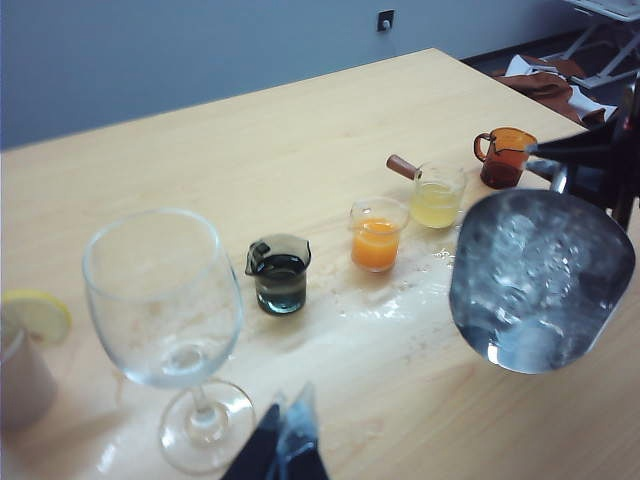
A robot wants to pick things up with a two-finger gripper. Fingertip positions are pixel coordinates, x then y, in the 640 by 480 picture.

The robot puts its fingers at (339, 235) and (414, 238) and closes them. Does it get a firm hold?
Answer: Yes

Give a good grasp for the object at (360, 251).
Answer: [[340, 231], [414, 242]]

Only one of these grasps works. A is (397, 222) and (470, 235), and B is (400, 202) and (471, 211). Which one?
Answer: B

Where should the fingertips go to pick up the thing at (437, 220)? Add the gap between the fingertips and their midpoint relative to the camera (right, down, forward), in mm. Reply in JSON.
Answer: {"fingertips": [[400, 189], [470, 198]], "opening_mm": 84, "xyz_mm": [131, -58, 558]}

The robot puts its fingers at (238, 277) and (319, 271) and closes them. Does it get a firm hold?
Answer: Yes

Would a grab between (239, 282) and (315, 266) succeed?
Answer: Yes

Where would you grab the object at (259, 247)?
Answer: [[238, 274], [320, 274]]

